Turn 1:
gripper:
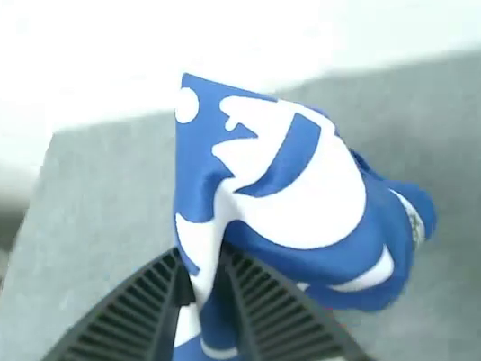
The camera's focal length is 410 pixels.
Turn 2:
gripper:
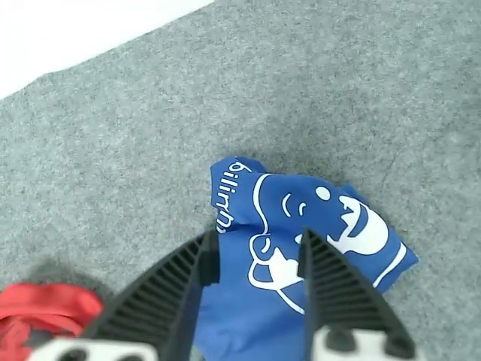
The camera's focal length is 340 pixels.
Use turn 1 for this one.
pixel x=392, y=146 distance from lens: 38.4 cm
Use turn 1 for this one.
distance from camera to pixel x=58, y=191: 50.7 cm
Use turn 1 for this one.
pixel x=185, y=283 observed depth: 11.8 cm
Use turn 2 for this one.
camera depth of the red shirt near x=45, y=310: 28.6 cm
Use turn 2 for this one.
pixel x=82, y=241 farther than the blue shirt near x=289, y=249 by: 8.8 cm
